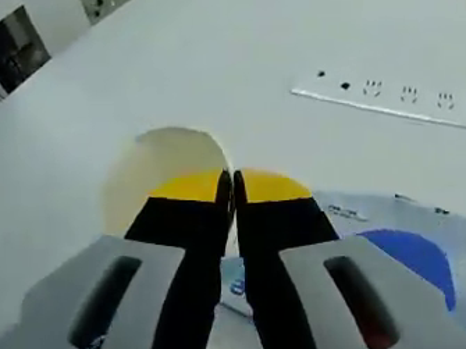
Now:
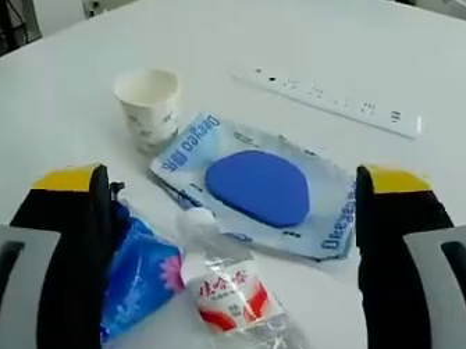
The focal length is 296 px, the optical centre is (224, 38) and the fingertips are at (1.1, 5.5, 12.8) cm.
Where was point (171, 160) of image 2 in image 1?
[241, 278]
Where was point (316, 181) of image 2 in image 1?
[457, 253]
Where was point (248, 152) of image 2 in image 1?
[360, 236]
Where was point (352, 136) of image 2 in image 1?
out of view
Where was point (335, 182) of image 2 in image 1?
out of view
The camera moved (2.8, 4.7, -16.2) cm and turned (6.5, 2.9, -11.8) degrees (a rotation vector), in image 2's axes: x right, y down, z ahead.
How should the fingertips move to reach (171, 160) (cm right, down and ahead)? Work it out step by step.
Match in image 1: (241, 278)
Lens distortion: too large to triangulate
Estimated depth ≈ 29.5 cm
Right of the camera ≈ -5.6 cm
Down from the camera ≈ 13.1 cm
Offset = (right, down, depth) - fingertips = (-5.6, 13.1, 29.5) - (1.1, 5.5, 12.8) = (-6.7, 7.6, 16.7) cm
Between the fingers? no
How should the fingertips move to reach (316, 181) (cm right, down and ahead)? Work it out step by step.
Match in image 1: (457, 253)
Lens distortion: too large to triangulate
Estimated depth ≈ 26.5 cm
Right of the camera ≈ 9.4 cm
Down from the camera ≈ 14.5 cm
Offset = (right, down, depth) - fingertips = (9.4, 14.5, 26.5) - (1.1, 5.5, 12.8) = (8.3, 9.0, 13.7) cm
Between the fingers? no
